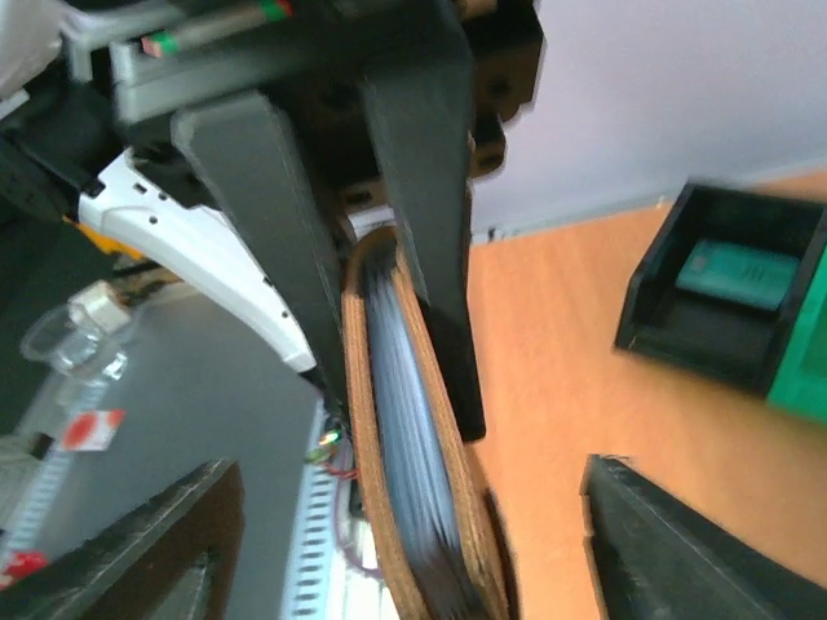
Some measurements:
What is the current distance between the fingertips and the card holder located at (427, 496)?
21 mm
